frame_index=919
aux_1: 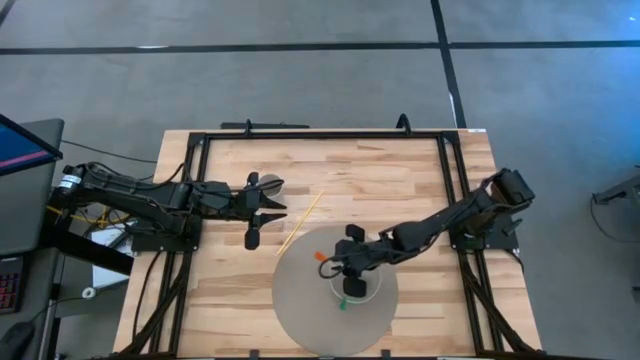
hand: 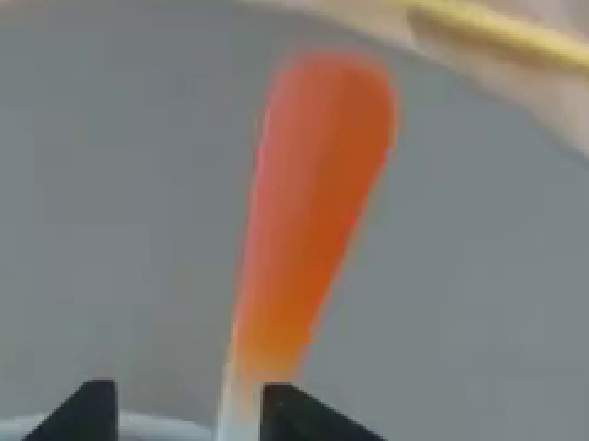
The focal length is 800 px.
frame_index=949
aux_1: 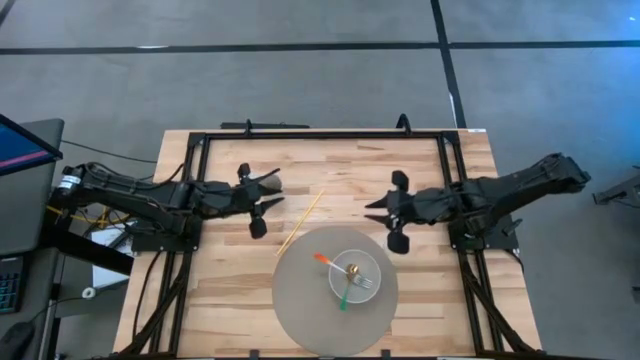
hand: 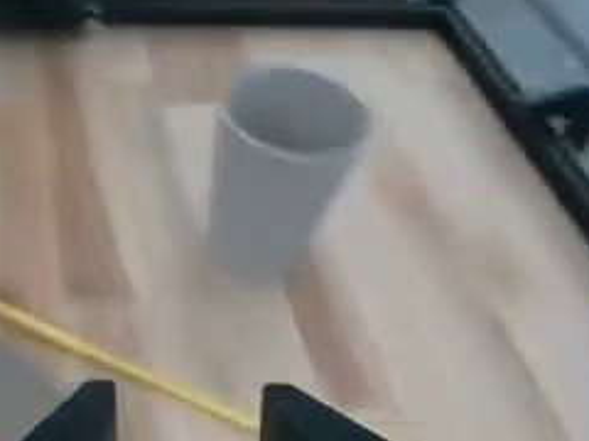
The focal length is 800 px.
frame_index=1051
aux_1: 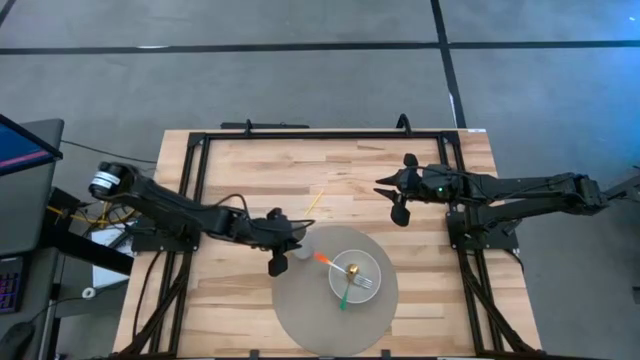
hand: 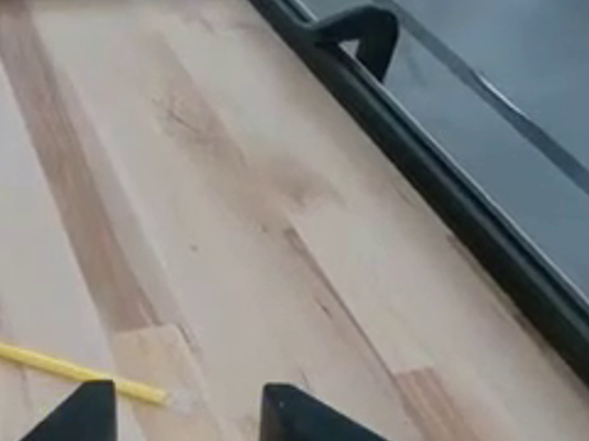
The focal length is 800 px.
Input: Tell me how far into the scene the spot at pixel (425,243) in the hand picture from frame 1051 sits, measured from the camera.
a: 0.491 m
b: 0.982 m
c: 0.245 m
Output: a
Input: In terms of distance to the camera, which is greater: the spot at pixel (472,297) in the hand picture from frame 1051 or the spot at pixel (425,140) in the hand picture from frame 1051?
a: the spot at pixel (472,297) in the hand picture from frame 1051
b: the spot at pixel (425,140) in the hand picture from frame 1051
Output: b
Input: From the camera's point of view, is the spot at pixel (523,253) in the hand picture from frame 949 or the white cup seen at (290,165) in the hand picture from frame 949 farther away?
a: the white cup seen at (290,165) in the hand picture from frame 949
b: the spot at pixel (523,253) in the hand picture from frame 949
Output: b
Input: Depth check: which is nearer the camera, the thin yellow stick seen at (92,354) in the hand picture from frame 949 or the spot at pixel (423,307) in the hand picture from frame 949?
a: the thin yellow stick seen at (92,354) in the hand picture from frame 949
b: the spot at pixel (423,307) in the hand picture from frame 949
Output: a
